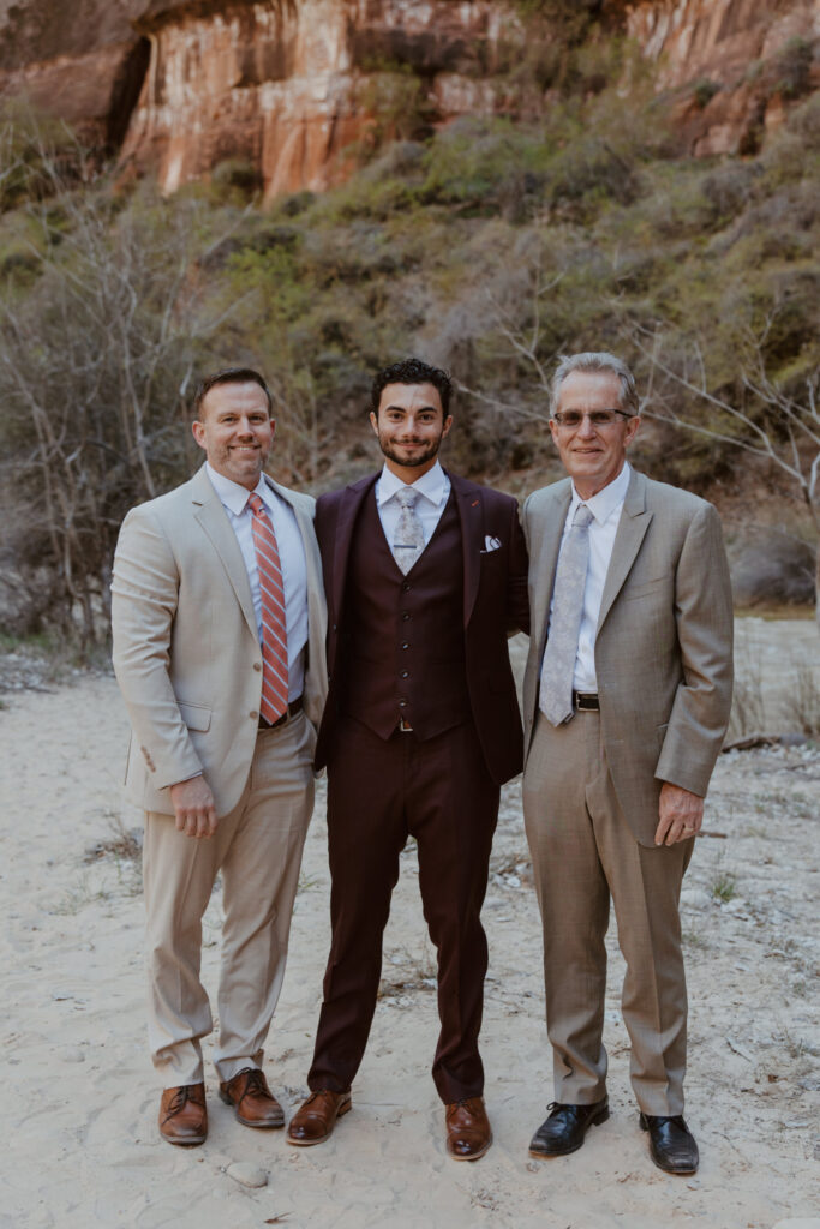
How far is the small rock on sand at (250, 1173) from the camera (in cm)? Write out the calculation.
Opposite edges: (226, 1173), (268, 1178)
Real size ≈ 11.2 cm
Size in pixels = sqrt((268 - 226)^2 + (1178 - 1173)^2) = 42 px
Focal length ≈ 1050 px
Depth = focal length * real size / size in pixels = 1050 * 11.2 / 42 = 280.0 cm
